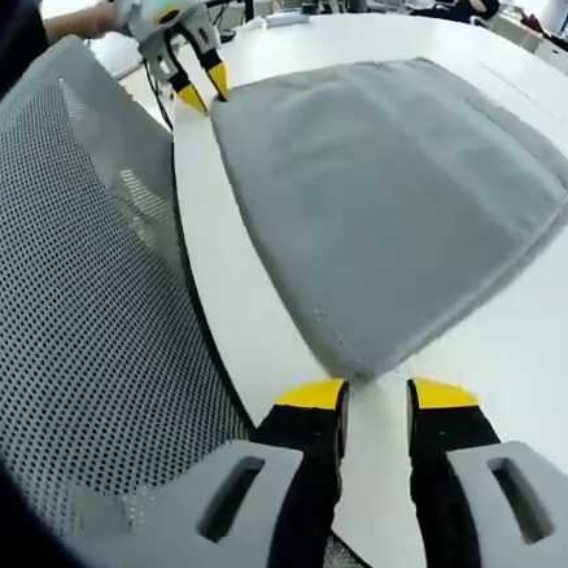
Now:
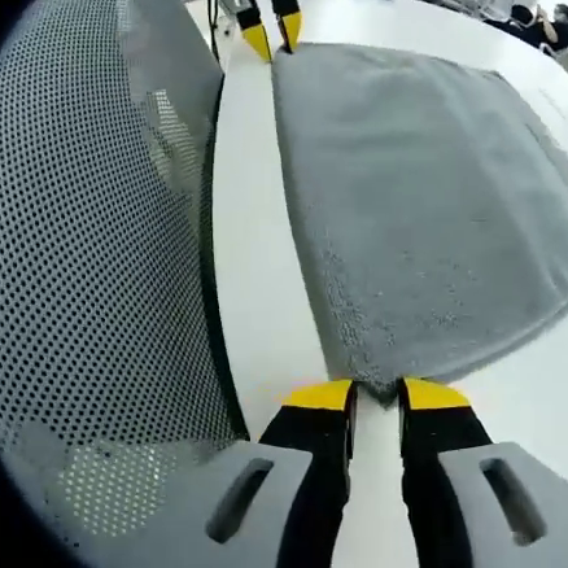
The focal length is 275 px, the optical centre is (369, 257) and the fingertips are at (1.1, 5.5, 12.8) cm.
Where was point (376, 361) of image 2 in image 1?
[358, 344]
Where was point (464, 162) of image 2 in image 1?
[402, 149]
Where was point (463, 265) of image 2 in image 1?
[418, 237]
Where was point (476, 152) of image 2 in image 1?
[411, 136]
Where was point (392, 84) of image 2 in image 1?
[316, 102]
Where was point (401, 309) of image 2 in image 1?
[370, 292]
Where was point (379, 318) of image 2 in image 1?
[352, 306]
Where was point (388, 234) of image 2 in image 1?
[339, 233]
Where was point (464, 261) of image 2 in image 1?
[419, 233]
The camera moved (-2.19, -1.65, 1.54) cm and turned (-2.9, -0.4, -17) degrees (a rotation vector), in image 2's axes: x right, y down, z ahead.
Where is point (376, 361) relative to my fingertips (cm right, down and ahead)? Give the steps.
Same point in image 1: (358, 344)
Lens distortion: small
Corrected for the turn = (358, 344) rotated by (2.9, 0.4, 17) degrees = (337, 322)
Parallax in x = 337 - 376 = -39 px
Pixels from centre = 337 - 369 = -32 px
Depth = (focal length × move right - pixels from centre × move ahead) / parallax = (275 × (-2.19) - (-32) × 1.54) / (-39) = (-602.25 - (-49.28)) / (-39) = -552.97 / (-39) = 14.2 cm
Right of the camera ≈ 0.4 cm
Down from the camera ≈ 5.7 cm
From the fingertips = (right, down, depth) - fingertips = (0.4, 5.7, 14.2) - (1.1, 5.5, 12.8) = (-0.7, 0.2, 1.4) cm
If I closed now, would that point be between the fingertips? maybe
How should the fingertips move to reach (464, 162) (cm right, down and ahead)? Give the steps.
Same point in image 1: (402, 149)
Lens distortion: too large to triangulate
Estimated depth ≈ 21.3 cm
Right of the camera ≈ 8.0 cm
Down from the camera ≈ -8.0 cm
From the fingertips = (right, down, depth) - fingertips = (8.0, -8.0, 21.3) - (1.1, 5.5, 12.8) = (6.9, -13.5, 8.5) cm
If I closed now, would that point be between the fingertips? no
